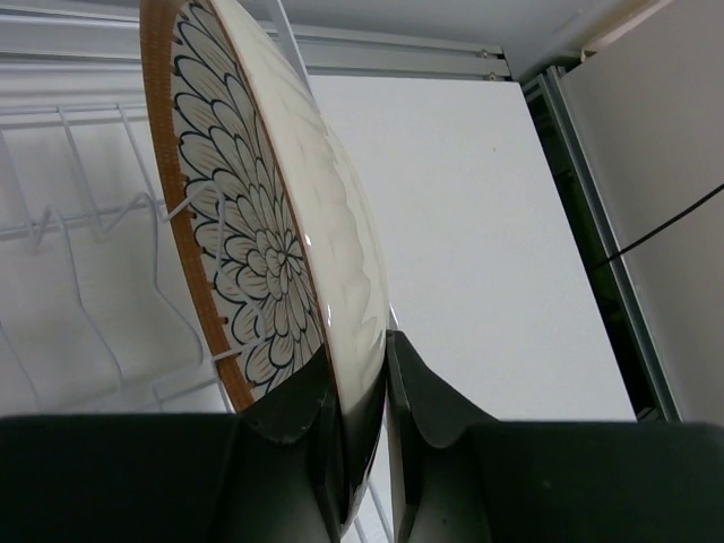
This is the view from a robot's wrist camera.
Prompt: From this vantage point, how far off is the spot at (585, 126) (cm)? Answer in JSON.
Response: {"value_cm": 68.4}

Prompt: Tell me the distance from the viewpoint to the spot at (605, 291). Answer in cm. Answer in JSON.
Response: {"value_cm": 70.0}

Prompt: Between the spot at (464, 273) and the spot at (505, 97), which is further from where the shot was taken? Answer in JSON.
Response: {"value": "spot at (505, 97)"}

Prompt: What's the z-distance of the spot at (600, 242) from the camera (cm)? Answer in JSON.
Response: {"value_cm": 68.7}

